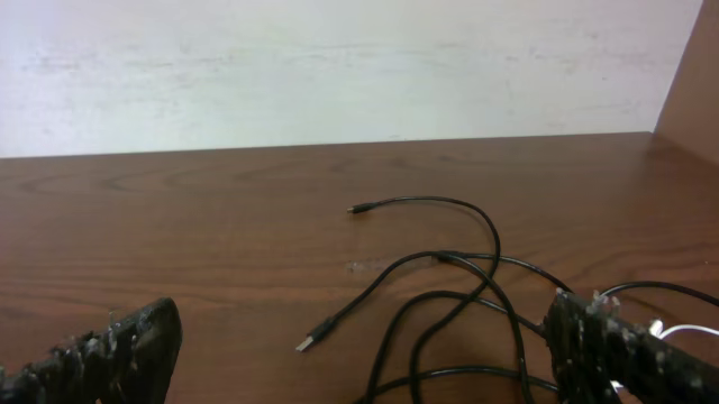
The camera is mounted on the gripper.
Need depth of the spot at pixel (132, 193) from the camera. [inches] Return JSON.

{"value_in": 19.3}

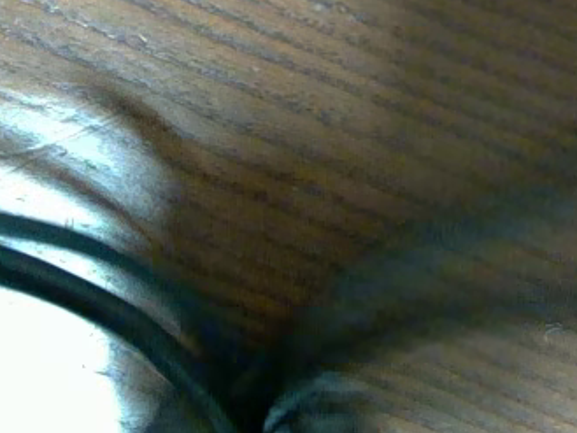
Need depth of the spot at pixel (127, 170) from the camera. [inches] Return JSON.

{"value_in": 3.4}

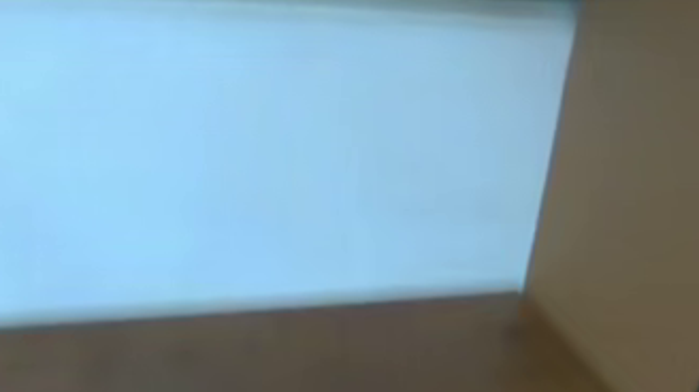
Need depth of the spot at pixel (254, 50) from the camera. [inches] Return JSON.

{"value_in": 27.7}

